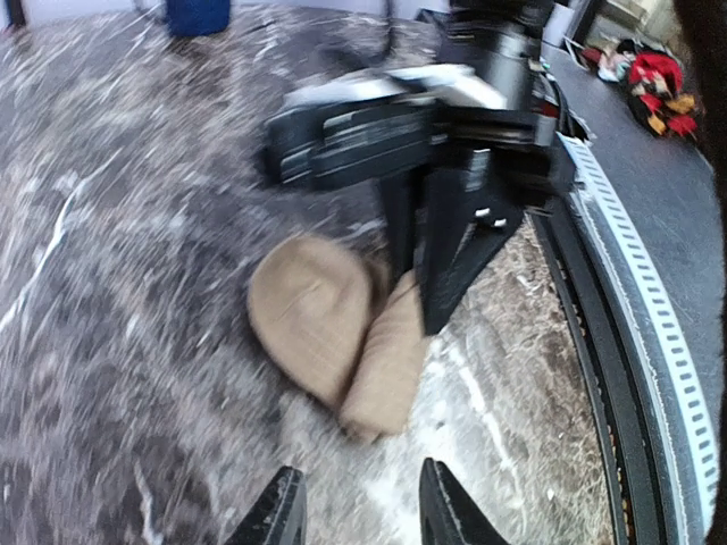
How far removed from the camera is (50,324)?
6.60 inches

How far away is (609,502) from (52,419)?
29.7 cm

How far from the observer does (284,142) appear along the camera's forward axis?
0.328ft

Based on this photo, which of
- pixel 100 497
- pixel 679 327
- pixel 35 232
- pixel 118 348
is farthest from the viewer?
pixel 679 327

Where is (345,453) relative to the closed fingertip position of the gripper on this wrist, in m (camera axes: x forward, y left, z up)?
(0.073, 0.006, -0.029)

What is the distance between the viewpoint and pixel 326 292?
0.620 ft

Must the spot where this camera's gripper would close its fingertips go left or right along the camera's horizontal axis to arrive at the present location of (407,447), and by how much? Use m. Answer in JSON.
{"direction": "right", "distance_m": 0.023}

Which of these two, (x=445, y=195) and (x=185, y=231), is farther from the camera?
(x=185, y=231)

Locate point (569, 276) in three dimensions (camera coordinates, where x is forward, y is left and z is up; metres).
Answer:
(0.248, -0.153, -0.002)

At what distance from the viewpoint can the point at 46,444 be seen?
0.440ft

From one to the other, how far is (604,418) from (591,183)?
225 millimetres

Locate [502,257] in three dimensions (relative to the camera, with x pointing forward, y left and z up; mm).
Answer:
(246, -98, 11)

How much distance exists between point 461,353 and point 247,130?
221 millimetres

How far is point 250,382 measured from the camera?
17.5 centimetres

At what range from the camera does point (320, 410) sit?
6.82 inches

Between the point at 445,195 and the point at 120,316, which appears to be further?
the point at 120,316

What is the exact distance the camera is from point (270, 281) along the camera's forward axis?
0.19 meters

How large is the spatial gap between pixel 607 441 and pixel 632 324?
93mm

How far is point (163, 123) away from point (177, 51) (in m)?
0.14

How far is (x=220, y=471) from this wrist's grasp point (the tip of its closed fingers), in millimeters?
91

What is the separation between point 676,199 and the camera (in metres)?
0.35

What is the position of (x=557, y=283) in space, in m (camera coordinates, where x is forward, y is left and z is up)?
(0.242, -0.138, -0.006)

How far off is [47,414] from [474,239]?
8.96 inches

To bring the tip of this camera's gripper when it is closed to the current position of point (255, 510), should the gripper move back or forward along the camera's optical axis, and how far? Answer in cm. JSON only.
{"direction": "back", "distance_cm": 2.5}

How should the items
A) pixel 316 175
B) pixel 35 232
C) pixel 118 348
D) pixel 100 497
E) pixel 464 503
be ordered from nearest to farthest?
pixel 464 503 → pixel 316 175 → pixel 100 497 → pixel 118 348 → pixel 35 232

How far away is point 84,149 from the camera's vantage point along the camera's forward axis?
24.3cm
